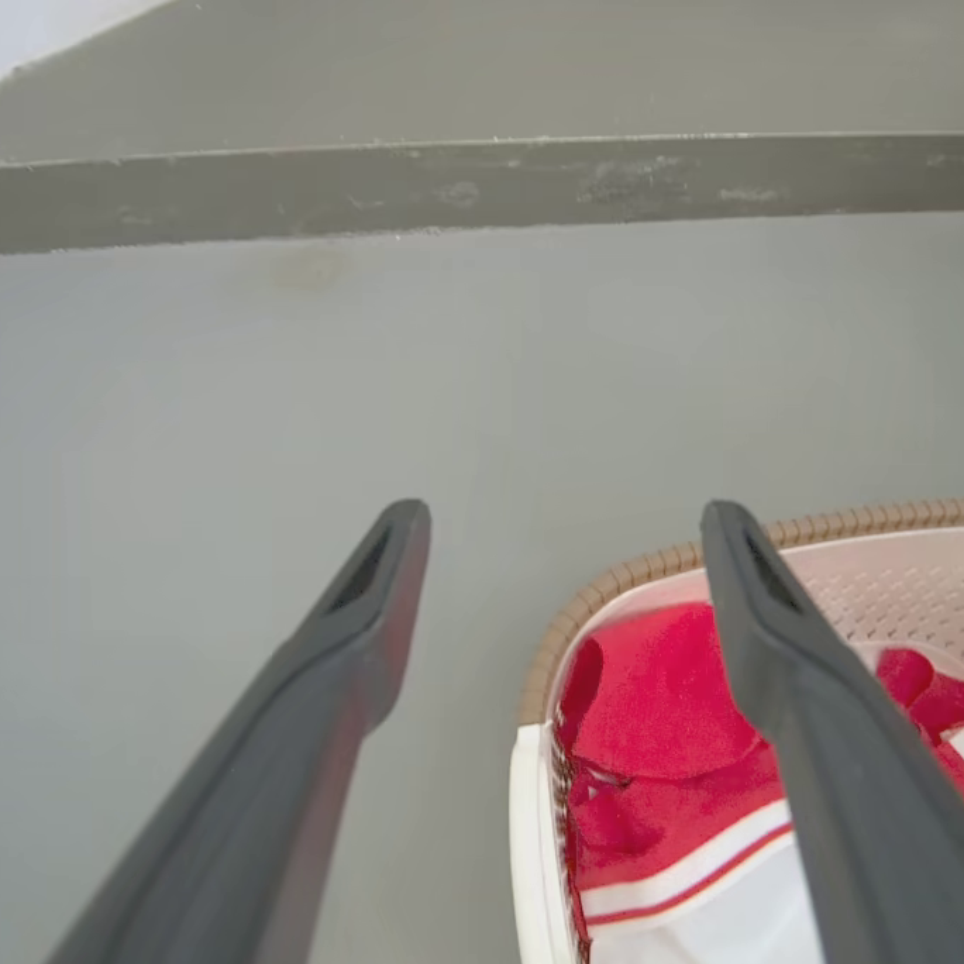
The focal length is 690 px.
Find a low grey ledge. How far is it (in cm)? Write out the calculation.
Location: (377, 188)
Edges: (543, 141), (546, 223)
Apparent size = sqrt((546 - 543)^2 + (223 - 141)^2) = 82 px
Physical size: about 6.0 cm
Distance from the camera = focal length * physical size / apparent size = 690 * 6.0 / 82 = 50.5 cm
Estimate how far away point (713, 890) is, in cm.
24.8
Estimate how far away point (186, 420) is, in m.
0.451
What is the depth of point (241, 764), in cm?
6.6
